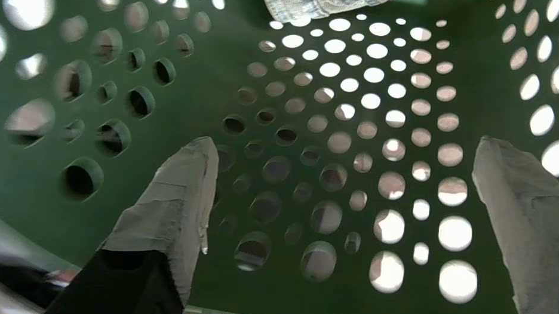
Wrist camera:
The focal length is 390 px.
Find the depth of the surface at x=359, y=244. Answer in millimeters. 236 millimeters.
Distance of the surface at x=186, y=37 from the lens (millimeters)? 294 millimeters.
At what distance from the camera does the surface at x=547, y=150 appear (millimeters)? 221 millimeters.
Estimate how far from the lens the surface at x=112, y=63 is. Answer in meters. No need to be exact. 0.24 meters.
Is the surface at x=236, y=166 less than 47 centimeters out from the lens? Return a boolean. True
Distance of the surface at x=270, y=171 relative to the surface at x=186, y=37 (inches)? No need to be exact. 5 inches.
